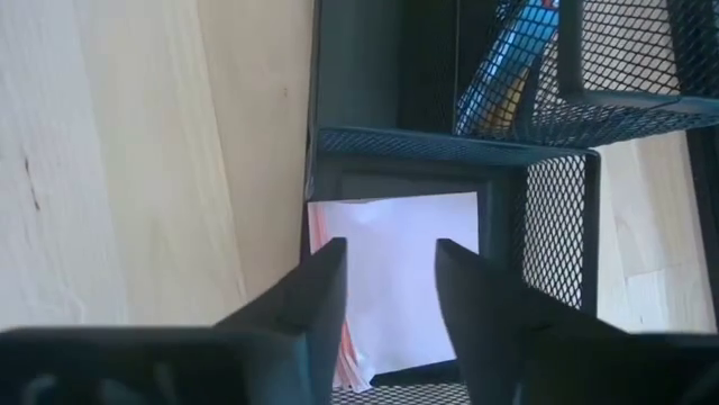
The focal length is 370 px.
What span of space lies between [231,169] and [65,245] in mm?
77

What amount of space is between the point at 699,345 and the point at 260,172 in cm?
15.4

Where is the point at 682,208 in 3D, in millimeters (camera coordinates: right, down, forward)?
(187, 3, 207)

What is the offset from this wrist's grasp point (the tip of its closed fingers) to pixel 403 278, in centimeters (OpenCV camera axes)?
(1.1, 1.7, 6.0)

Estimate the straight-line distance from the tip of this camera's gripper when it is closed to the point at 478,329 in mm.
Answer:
38

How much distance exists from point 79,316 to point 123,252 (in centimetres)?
3.2

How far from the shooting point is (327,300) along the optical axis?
0.075 metres

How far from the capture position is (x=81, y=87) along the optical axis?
0.495 feet

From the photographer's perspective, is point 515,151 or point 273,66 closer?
point 515,151

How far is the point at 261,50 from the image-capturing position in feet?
0.536

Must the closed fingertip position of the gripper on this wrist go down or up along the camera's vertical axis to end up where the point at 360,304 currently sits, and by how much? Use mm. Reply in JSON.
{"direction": "down", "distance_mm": 27}

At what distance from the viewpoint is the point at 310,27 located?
0.167m

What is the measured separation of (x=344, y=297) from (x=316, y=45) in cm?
11.7

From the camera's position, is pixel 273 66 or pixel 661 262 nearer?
pixel 273 66

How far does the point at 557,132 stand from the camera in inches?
5.30

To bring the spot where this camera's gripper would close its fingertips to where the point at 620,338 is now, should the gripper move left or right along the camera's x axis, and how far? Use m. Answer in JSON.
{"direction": "right", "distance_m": 0.018}

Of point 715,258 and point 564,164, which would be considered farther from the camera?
point 715,258

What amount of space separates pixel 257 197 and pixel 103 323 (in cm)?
8.5

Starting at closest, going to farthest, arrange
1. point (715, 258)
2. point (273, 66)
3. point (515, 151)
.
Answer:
1. point (515, 151)
2. point (273, 66)
3. point (715, 258)

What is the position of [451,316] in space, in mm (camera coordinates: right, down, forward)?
(23, 28, 90)

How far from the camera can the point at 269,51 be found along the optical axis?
0.164 m

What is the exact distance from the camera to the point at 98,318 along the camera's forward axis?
154 mm

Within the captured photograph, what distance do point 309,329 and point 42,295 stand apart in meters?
0.155

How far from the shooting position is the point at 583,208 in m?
0.145

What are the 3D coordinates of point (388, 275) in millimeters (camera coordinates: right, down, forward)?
(14, 33, 168)

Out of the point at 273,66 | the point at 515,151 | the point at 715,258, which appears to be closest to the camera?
the point at 515,151

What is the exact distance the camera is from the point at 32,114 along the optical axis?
0.492ft
